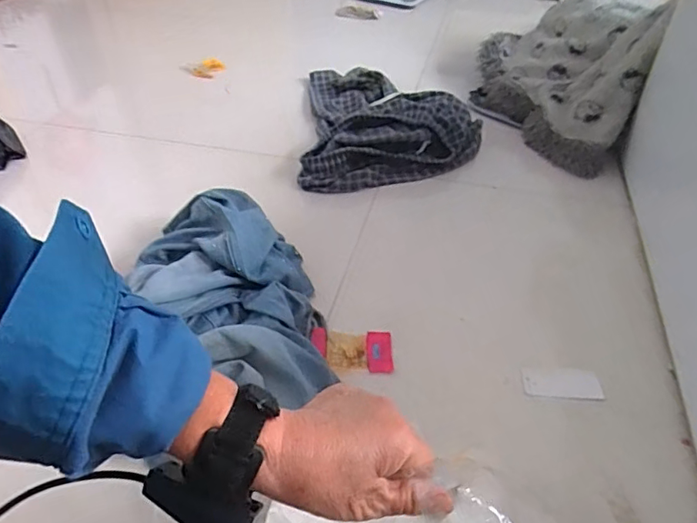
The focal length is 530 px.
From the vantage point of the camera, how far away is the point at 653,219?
1011 millimetres

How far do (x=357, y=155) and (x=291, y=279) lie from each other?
358 mm

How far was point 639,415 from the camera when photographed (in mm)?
657

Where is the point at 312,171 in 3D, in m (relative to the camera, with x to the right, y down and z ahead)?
(-0.068, -0.170, 1.007)

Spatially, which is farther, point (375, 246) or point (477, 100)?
point (477, 100)

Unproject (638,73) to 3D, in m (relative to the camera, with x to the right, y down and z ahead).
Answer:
(0.548, -0.356, 1.003)

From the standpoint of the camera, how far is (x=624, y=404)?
2.192 ft

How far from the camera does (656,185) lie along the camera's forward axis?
3.354 feet

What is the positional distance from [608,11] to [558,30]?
124 mm

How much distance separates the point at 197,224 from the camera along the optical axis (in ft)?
2.629

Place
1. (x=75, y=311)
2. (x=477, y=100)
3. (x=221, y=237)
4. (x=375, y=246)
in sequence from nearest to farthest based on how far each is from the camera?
1. (x=75, y=311)
2. (x=221, y=237)
3. (x=375, y=246)
4. (x=477, y=100)

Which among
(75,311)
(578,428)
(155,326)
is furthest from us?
(578,428)

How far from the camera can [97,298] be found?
284 millimetres

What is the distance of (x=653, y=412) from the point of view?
660mm

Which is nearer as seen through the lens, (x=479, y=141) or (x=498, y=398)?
(x=498, y=398)

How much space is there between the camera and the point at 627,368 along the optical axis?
705 millimetres

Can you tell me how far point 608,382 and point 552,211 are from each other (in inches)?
14.93

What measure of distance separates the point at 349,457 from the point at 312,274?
0.553m

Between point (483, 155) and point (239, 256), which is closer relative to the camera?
point (239, 256)

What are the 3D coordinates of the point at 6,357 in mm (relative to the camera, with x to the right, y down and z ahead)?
(-159, 44, 246)

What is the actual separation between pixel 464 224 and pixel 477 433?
419 mm

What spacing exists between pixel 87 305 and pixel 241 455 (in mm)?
114

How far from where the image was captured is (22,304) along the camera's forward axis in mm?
255
